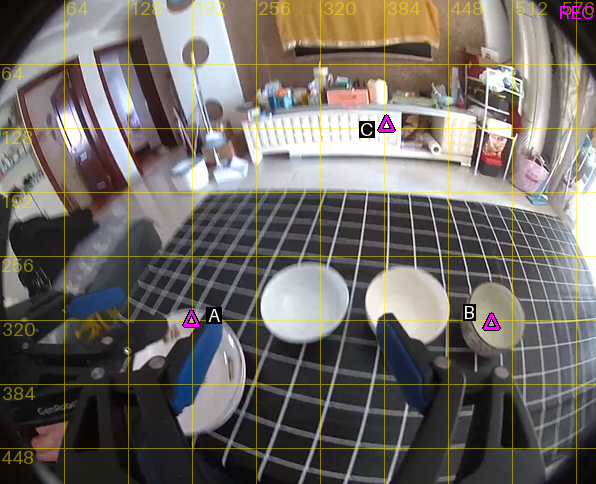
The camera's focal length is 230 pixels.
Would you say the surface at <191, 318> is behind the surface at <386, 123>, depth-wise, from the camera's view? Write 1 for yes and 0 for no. 0
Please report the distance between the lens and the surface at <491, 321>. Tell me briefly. The surface at <491, 321> sits about 8.3 inches away.
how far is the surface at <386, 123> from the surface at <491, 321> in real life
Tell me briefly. Around 59.4 inches.
